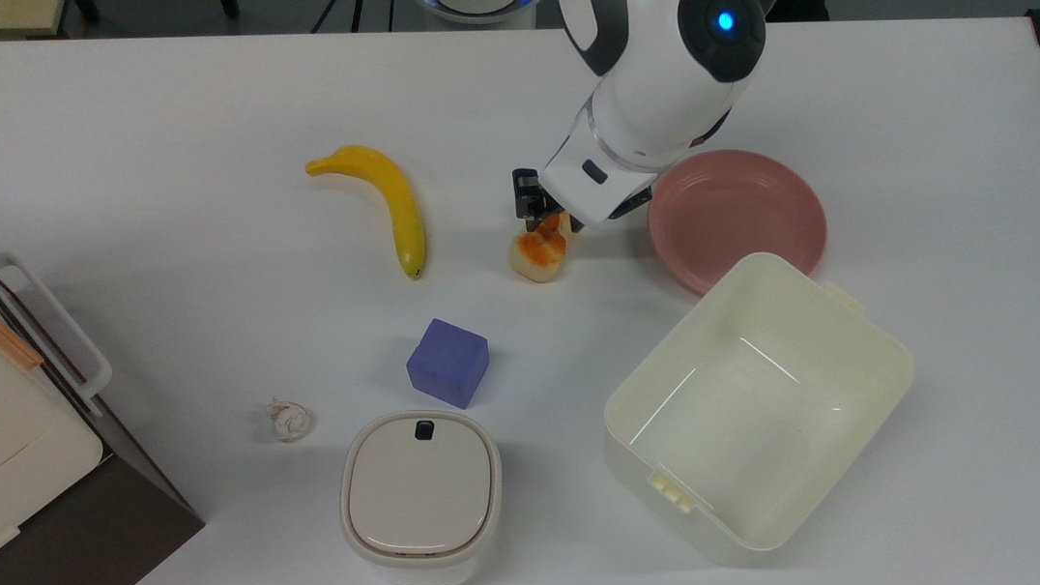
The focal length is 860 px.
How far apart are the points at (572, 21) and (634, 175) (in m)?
0.125
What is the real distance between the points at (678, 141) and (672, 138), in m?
0.007
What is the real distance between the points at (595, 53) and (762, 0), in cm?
14.0
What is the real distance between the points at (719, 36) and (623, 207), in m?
0.291
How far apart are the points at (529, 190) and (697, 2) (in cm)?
26.5
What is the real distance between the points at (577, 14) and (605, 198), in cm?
13.8
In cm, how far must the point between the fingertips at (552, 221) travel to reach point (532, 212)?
5.6
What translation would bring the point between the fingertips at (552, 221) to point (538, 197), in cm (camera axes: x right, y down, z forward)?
-1.4, -1.6, -5.5
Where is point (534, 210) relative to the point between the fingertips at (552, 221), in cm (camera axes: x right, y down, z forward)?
-1.8, -0.3, -5.6
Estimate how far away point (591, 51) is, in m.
0.630
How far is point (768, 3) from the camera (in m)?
0.660
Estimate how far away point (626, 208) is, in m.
0.848
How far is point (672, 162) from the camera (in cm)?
68.1
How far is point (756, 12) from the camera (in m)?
0.580
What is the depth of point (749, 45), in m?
0.574
